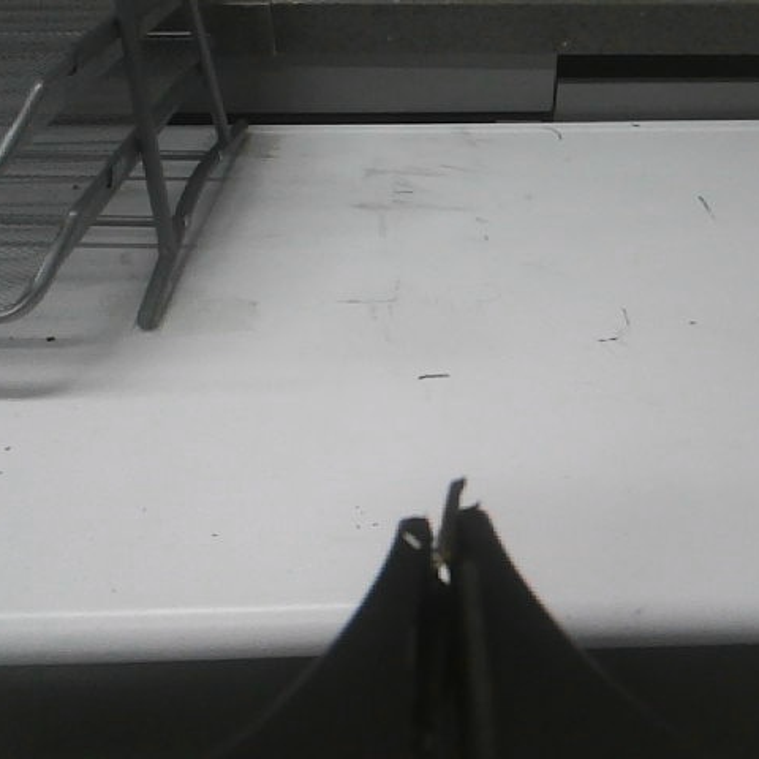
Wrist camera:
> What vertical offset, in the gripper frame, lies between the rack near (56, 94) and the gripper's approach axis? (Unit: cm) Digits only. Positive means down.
-6.0
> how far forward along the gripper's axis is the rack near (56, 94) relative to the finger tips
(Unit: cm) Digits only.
26.9
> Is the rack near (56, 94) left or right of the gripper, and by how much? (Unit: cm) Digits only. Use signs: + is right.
-17.2
